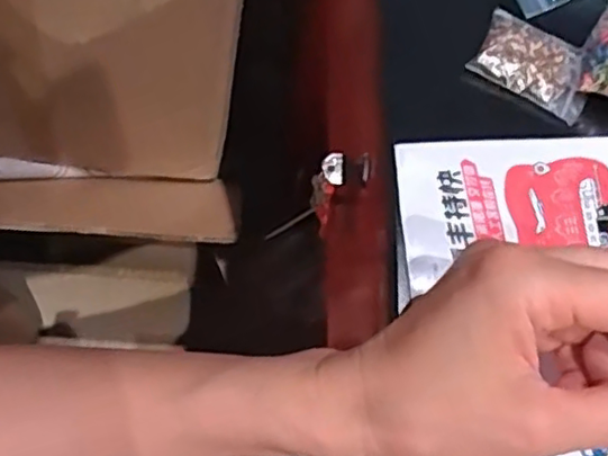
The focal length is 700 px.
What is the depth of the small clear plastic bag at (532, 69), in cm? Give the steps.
Endpoints: (479, 48), (583, 105)
Real size ≈ 5.8 cm
Apparent size = √((583 - 479)² + (105 - 48)²) = 119 px
Distance = focal length × real size / apparent size = 700 × 5.8 / 119 = 34.1 cm
